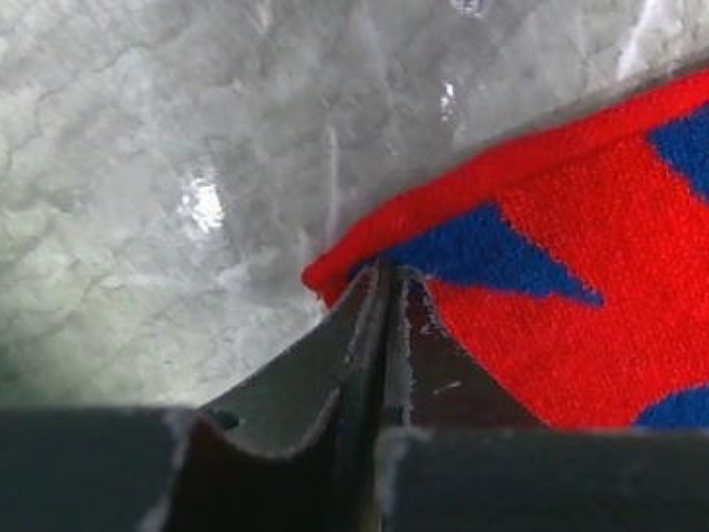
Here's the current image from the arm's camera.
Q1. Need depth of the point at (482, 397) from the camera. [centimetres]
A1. 8.5 centimetres

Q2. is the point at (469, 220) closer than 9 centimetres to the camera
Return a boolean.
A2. False

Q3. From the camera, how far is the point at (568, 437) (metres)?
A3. 0.033 metres

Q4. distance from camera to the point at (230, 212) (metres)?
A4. 0.145 metres

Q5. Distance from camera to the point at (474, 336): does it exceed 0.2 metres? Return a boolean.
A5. False

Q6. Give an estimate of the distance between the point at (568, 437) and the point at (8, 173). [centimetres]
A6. 12.9 centimetres

